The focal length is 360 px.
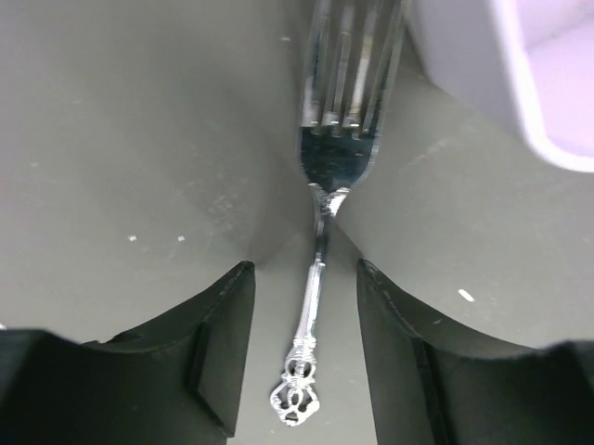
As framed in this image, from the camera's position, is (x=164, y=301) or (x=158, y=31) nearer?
(x=158, y=31)

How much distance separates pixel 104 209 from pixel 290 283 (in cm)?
8.1

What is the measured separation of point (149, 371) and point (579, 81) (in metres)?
0.134

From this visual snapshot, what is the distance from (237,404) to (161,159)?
8.9cm

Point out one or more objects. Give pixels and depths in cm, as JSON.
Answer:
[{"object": "silver fork", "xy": [318, 251], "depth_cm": 14.6}, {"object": "white bin", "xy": [547, 84], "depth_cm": 10.8}]

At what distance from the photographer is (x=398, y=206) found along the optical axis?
0.440 ft

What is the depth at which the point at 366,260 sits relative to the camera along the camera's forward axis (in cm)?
14.3

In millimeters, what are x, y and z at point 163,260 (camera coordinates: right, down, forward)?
(-59, 16, 154)

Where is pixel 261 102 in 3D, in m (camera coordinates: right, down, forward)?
(-0.013, -0.040, 0.120)

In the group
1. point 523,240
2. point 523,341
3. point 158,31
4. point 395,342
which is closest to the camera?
point 395,342

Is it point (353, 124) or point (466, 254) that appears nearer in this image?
point (353, 124)

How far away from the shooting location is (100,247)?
153mm

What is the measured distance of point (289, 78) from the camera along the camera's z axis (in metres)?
0.116

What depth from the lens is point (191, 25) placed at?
0.111 m

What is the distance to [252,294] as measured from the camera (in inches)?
5.65

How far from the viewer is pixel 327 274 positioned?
0.495ft

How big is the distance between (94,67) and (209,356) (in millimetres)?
102

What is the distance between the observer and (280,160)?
12.9cm
